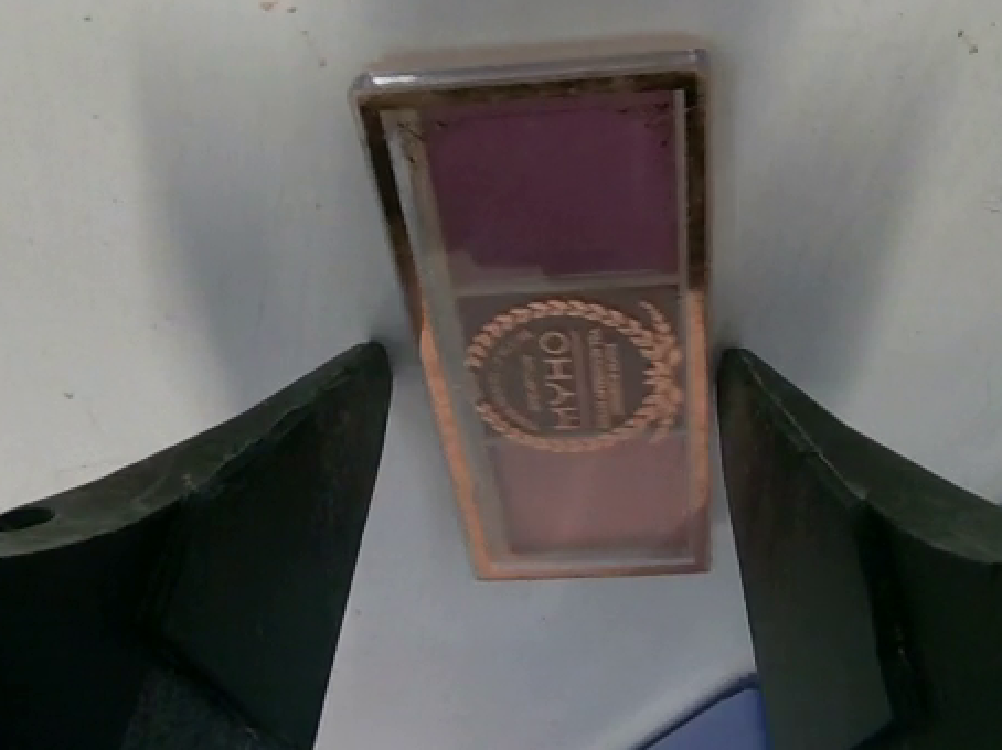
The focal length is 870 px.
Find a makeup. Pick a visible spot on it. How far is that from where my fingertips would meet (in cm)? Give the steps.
Where the fingertips would meet: at (548, 365), depth ≈ 14.9 cm
Makeup: at (541, 181), depth ≈ 12.4 cm
Forward = object depth - fingertip depth = 12.4 - 14.9 = -2.5 cm
Right of the fingertips ≈ 0.0 cm
Down from the fingertips ≈ -2.9 cm
Straight-line distance = √(forward² + right² + down²) = √((-2.5)² + 0.0² + (-2.9)²) = 3.8 cm
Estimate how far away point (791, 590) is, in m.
0.10
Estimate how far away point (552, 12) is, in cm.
11.3
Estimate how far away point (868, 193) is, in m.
0.13
